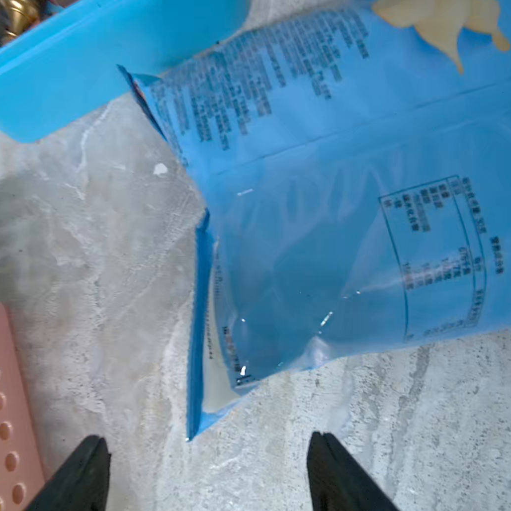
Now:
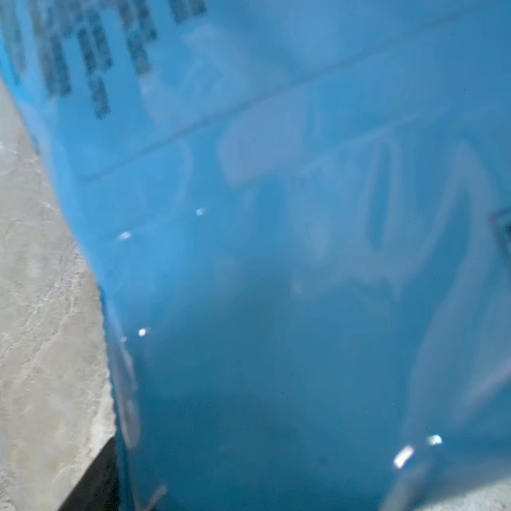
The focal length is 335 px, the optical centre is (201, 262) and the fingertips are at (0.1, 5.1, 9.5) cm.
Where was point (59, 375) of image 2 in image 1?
[146, 315]
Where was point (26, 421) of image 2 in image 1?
[119, 345]
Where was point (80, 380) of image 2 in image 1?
[159, 319]
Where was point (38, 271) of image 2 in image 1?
[139, 247]
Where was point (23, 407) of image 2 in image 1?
[118, 335]
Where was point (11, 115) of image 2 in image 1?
[134, 149]
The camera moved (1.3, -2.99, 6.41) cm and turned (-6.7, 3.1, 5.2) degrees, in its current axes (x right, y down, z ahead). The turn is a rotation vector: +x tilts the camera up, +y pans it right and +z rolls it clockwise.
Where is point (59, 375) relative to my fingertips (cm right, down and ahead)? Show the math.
In image 1: (146, 315)
Lens distortion: small
Corrected for the turn = (146, 315) rotated by (6.7, -3.1, -5.2) degrees = (131, 281)
Shift in y = 281 - 375 = -94 px
Pixels from centre = 281 - 262 = 19 px
Depth = (focal length * move down - pixels from centre * move ahead) / shift = (335 * (-2.99) - 19 * 6.41) / (-94) = (-1001.65 - 121.79) / (-94) = -1123.44 / (-94) = 12.0 cm
Right of the camera ~ -5.1 cm
Down from the camera ~ 3.7 cm
Offset = (right, down, depth) - fingertips = (-5.1, 3.7, 12.0) - (0.1, 5.1, 9.5) = (-5.2, -1.4, 2.5) cm
Between the fingers? no
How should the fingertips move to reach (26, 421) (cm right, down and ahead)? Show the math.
In image 1: (119, 345)
Lens distortion: small
Corrected for the turn = (119, 345) rotated by (6.7, -3.1, -5.2) degrees = (108, 313)
Shift in y = 313 - 421 = -108 px
Pixels from centre = 313 - 262 = 51 px
Depth = (focal length * move down - pixels from centre * move ahead) / shift = (335 * (-2.99) - 51 * 6.41) / (-108) = (-1001.65 - 326.91) / (-108) = -1328.56 / (-108) = 12.3 cm
Right of the camera ~ -6.5 cm
Down from the camera ~ 5.5 cm
Offset = (right, down, depth) - fingertips = (-6.5, 5.5, 12.3) - (0.1, 5.1, 9.5) = (-6.6, 0.4, 2.8) cm
Between the fingers? no
